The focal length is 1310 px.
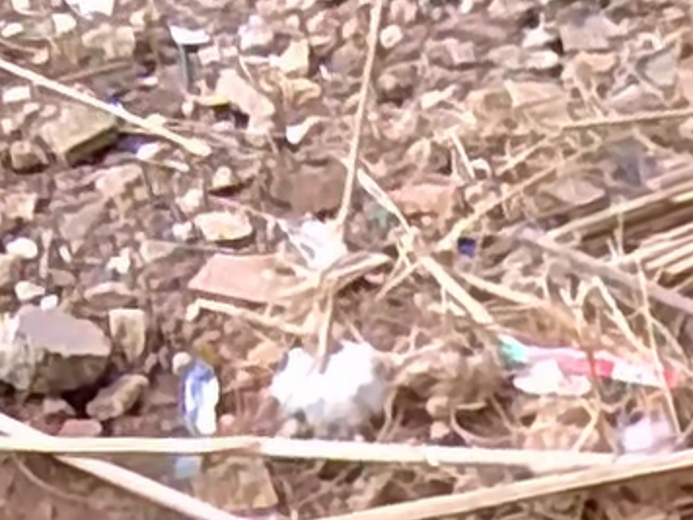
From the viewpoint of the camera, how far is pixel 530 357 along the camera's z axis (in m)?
1.13

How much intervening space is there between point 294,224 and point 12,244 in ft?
0.91

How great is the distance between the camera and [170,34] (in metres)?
1.58

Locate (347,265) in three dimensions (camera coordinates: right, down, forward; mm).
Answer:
(1, 6, 1213)

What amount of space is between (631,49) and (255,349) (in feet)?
2.32

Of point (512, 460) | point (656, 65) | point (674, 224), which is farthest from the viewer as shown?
point (656, 65)

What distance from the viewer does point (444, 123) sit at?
1.43m

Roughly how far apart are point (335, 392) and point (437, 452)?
103 millimetres

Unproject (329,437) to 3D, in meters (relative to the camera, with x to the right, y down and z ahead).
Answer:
(-0.014, 0.146, 1.077)

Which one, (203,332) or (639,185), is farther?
(639,185)

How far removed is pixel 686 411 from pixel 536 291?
20.1 centimetres

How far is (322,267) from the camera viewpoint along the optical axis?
1227 millimetres

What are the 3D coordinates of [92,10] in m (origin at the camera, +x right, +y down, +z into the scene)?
(-0.312, -0.305, 1.616)

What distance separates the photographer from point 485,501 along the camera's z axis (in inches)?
39.76

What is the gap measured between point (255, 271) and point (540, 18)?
0.60 m

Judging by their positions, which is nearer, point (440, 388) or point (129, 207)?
point (440, 388)

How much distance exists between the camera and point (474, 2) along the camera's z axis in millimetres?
1648

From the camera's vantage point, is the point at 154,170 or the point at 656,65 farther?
the point at 656,65

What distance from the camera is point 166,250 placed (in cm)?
126.9

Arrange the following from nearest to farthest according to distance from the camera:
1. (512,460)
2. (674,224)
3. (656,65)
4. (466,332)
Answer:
(512,460) < (466,332) < (674,224) < (656,65)

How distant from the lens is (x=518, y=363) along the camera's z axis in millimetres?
1126

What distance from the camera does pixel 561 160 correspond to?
137.1 centimetres

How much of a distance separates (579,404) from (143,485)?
36.2cm
